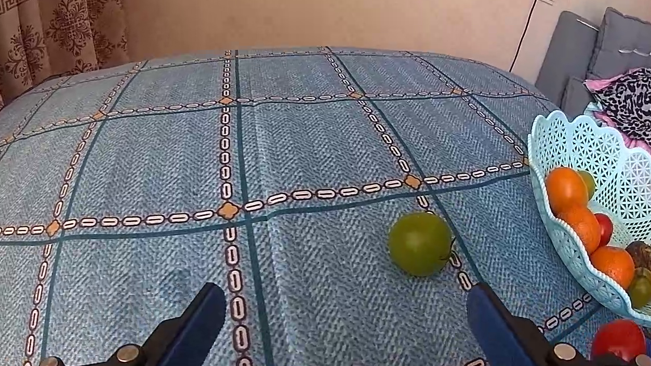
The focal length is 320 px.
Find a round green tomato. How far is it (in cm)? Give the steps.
Location: (420, 243)
Opposite edges: (412, 276), (426, 212)
Apparent span = √((426 - 412)² + (276 - 212)²) = 66 px
True span ≈ 3.5 cm
Distance from the camera = focal length × true span / apparent span = 320 × 3.5 / 66 = 17.0 cm
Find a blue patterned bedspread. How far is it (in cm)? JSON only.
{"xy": [139, 171], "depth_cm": 19.2}
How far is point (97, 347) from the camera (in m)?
0.109
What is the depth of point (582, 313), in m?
0.159
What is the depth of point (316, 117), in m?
0.265
